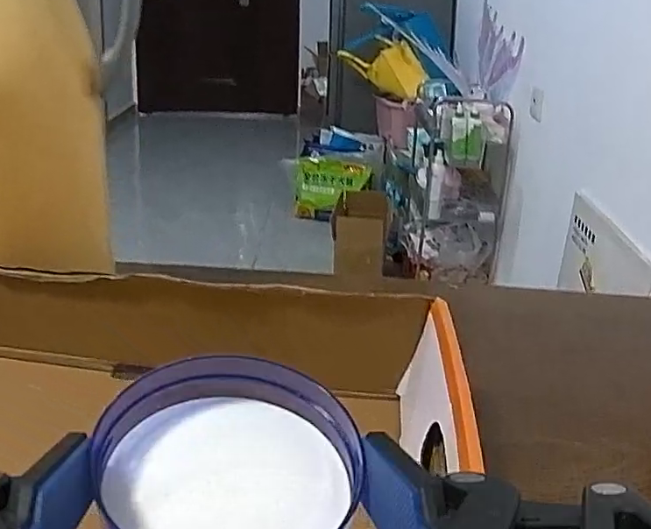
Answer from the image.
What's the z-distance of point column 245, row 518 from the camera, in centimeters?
13.2 cm
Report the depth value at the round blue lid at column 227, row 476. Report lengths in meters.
0.140 m
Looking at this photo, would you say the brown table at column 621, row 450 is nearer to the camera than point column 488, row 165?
yes
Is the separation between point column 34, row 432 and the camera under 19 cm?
no
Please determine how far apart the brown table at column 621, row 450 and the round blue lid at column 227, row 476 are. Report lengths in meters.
0.297 m
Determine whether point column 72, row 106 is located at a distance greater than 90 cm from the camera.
no
